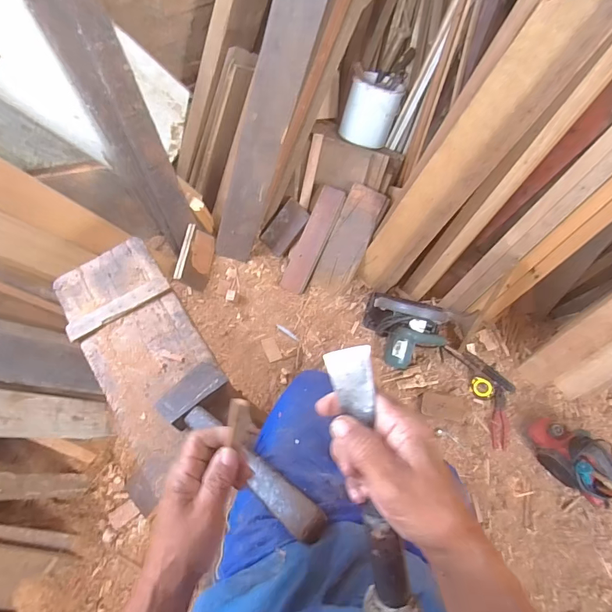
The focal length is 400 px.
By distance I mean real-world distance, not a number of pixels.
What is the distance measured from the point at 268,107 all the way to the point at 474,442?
1160 mm

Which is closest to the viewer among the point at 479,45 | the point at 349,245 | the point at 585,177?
the point at 585,177

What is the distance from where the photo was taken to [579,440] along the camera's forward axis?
3.643ft

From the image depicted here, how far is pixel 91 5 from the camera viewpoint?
97.8 centimetres

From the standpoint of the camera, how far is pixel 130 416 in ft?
2.18

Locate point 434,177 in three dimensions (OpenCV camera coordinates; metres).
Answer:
(0.347, -0.348, 1.095)

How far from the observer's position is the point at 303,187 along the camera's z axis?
4.635 feet

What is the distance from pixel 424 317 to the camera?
1249mm

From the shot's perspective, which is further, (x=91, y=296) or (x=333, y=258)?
(x=333, y=258)

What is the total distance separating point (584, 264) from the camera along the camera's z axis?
4.139 feet

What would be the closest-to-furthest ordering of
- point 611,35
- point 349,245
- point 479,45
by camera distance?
point 611,35
point 479,45
point 349,245

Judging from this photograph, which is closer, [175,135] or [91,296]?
[91,296]

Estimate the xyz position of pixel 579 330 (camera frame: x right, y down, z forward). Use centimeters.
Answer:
(81.1, 7.2, 119.2)

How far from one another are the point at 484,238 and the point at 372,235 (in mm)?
397

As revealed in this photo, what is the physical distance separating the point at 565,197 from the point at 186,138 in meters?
1.19

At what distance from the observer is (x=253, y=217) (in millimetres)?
1296

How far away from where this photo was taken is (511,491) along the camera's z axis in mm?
1195

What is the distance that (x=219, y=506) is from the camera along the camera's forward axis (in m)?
0.35

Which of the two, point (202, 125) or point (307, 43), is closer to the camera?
point (307, 43)

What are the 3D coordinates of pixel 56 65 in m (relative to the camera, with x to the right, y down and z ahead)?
(-0.679, -0.653, 1.105)

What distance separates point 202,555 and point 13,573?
31.84 inches

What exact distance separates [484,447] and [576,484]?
0.25 m

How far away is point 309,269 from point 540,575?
112.0 centimetres
